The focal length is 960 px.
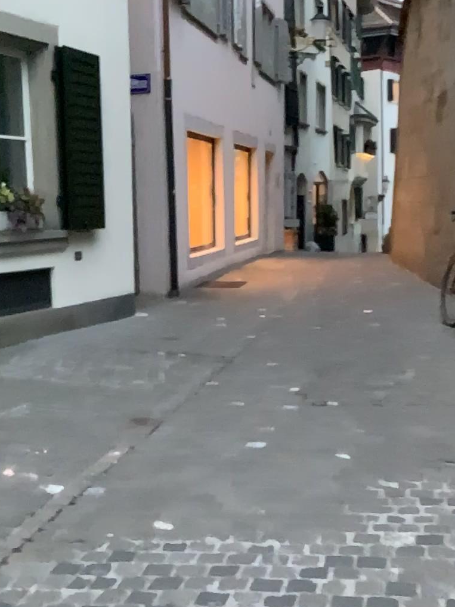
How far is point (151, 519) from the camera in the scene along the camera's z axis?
378 centimetres

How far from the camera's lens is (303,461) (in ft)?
14.7

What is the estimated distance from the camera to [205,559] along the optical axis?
335 cm

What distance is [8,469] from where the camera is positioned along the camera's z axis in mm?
4420
